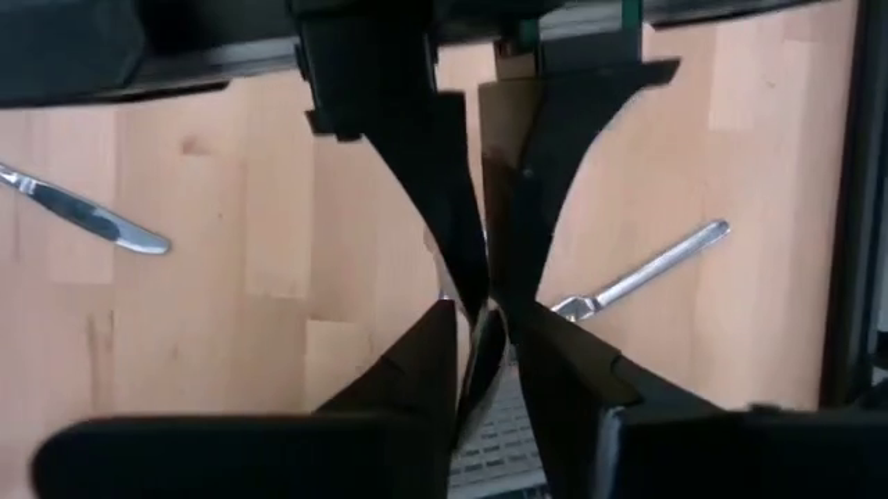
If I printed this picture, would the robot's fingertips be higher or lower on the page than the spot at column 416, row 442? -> Higher.
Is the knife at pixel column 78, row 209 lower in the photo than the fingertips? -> No.
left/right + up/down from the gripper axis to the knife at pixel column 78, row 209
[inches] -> 10.6 inches to the left and 1.3 inches down.
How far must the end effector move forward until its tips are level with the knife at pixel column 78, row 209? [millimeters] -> ~210 millimeters.
